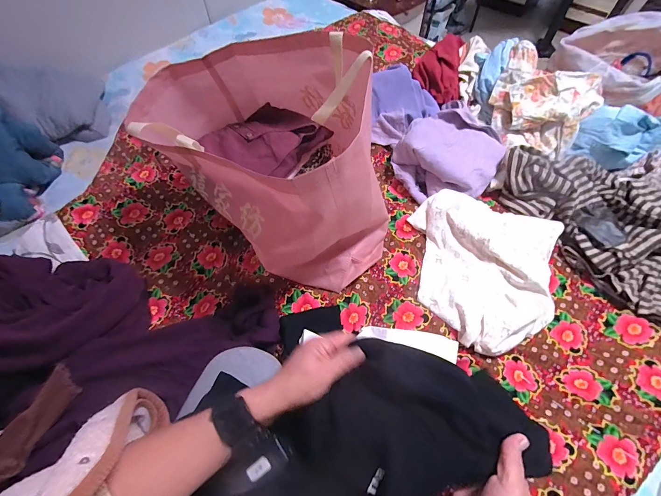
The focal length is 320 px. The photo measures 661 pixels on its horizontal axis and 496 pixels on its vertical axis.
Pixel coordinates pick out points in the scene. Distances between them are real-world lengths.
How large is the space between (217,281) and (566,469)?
26.96 inches

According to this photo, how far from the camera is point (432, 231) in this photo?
0.683 meters

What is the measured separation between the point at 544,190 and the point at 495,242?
184 mm

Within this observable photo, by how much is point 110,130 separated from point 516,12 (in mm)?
2420

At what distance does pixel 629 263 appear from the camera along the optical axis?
0.625 meters

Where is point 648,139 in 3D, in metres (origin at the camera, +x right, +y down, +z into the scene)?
(0.717, -0.243, 0.714)

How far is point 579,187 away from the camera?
0.687 metres

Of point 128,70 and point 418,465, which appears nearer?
point 418,465

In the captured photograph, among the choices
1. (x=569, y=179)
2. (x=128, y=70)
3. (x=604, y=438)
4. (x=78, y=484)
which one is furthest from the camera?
(x=128, y=70)

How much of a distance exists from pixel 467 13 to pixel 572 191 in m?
1.741

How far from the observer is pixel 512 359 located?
23.68 inches

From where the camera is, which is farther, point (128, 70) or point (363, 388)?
point (128, 70)

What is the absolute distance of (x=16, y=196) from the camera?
76.4cm

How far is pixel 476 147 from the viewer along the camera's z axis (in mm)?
726

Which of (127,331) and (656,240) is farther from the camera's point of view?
(656,240)

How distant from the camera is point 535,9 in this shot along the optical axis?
2.007 metres

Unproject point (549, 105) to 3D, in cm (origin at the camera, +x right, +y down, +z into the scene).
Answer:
(49.2, -32.1, 71.4)

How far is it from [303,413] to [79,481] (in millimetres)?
211

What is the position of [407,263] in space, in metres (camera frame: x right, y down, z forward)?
(0.163, 0.033, 0.672)

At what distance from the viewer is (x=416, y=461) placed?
12.88 inches

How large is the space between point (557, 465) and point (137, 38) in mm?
1527

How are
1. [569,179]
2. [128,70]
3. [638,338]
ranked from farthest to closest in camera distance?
1. [128,70]
2. [569,179]
3. [638,338]

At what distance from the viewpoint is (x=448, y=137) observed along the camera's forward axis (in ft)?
2.376
